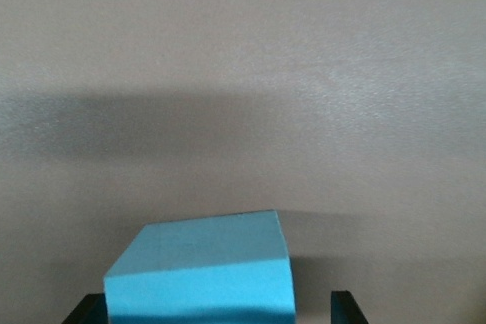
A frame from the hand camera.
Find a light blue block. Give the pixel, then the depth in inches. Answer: (205,310), 4.8 inches
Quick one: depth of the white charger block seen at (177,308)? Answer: White charger block not found
